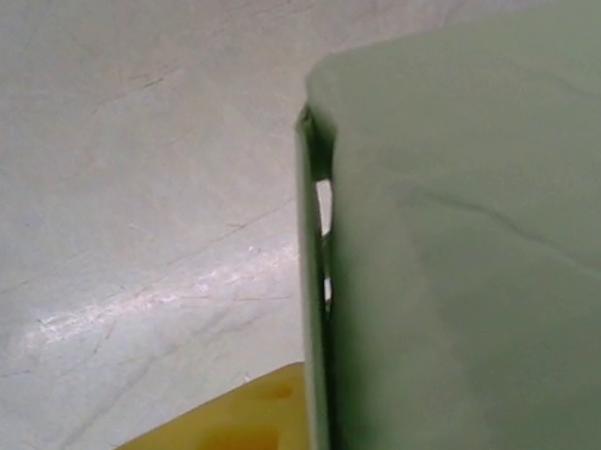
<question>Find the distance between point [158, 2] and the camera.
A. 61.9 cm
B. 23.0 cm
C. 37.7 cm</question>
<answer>B</answer>
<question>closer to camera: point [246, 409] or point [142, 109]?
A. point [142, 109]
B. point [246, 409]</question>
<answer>B</answer>
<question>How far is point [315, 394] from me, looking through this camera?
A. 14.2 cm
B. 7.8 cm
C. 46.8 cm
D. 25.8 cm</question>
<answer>B</answer>
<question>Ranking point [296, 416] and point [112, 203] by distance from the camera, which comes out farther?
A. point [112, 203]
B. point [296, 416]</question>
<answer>A</answer>
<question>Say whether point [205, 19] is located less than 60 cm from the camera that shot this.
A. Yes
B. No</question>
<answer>A</answer>
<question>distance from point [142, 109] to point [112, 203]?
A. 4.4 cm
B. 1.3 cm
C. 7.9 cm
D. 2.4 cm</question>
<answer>A</answer>
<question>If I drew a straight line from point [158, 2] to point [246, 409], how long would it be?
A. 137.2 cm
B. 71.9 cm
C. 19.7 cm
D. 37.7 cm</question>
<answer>C</answer>
